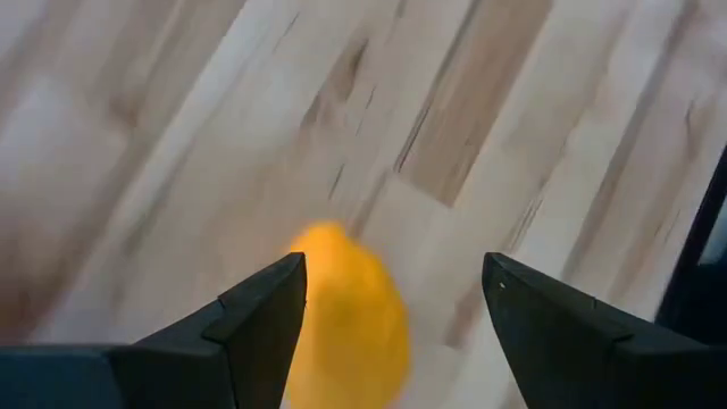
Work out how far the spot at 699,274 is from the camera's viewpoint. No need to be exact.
~26 centimeters.

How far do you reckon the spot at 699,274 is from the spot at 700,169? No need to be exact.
~7 centimeters.

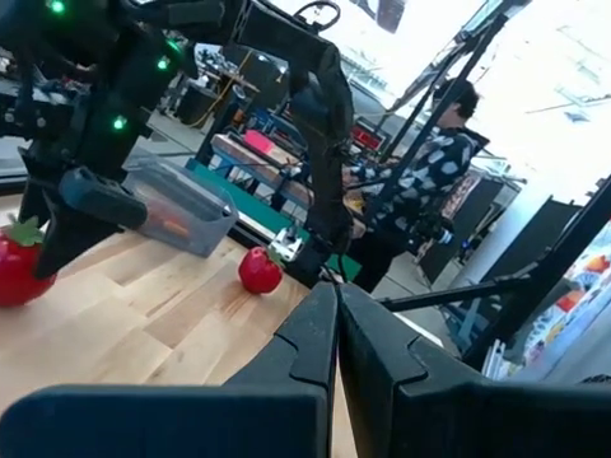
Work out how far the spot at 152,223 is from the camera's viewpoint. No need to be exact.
~59 centimeters.

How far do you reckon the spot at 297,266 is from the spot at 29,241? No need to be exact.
~50 centimeters.

